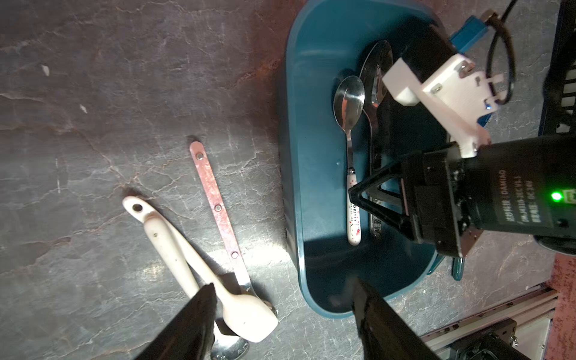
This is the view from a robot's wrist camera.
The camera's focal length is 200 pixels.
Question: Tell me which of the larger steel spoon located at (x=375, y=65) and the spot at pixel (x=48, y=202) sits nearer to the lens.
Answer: The spot at pixel (x=48, y=202)

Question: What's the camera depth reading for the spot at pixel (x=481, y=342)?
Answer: About 15.3 inches

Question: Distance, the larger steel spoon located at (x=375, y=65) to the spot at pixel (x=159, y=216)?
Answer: About 9.6 inches

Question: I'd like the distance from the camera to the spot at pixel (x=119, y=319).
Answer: About 7.0 inches

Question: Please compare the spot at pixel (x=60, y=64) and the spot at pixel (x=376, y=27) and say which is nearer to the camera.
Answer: The spot at pixel (x=60, y=64)

